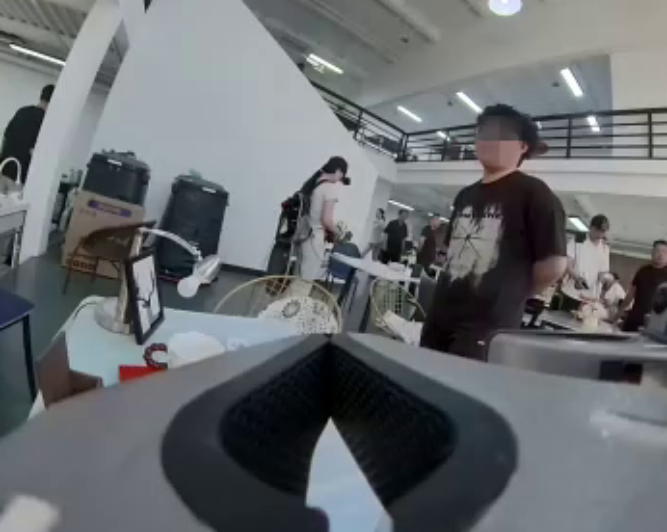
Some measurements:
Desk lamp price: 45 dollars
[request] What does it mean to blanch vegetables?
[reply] Boil briefly, then cool in ice water
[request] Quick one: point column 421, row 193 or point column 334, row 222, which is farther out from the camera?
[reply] point column 421, row 193
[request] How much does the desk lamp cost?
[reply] The desk lamp costs 45 dollars.
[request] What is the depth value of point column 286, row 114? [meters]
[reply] about 3.35 metres
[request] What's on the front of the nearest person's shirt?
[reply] A large pale graphic print
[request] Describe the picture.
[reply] A gripper is in the foreground near a table with a white lamp and a framed picture, while several people stand around a large indoor space.
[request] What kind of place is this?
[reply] A large indoor hall with an upper walkway
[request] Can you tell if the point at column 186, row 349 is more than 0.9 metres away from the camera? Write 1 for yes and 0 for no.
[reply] 0
